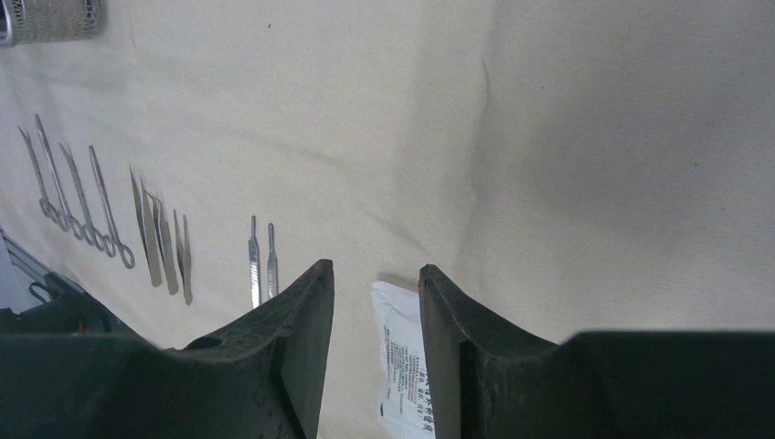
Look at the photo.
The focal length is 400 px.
1. Say how far the tool tip is from the scissors at column 114, row 244.
Close to 44.2 centimeters.
2. Distance of the cloth at column 520, row 142 from the gripper fingertips?
Distance is 8.6 centimeters.
